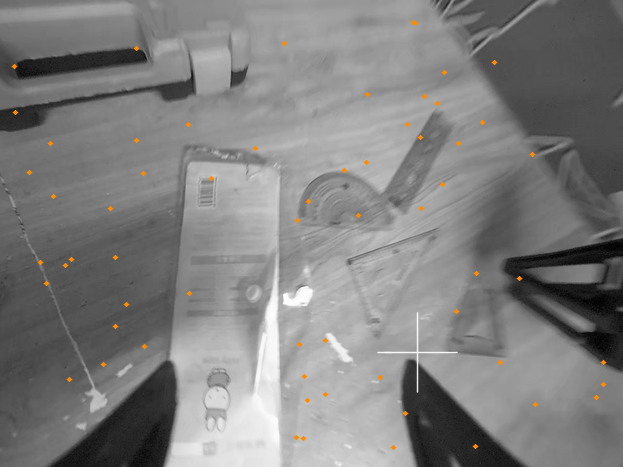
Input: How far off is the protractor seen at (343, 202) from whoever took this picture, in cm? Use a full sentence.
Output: The protractor seen at (343, 202) appears at a camera distance of 24.5 centimetres.
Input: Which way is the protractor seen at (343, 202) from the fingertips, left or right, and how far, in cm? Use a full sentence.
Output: With respect to the gripper tips, the lateral displacement of the protractor seen at (343, 202) is 5.3 centimetres to the right.
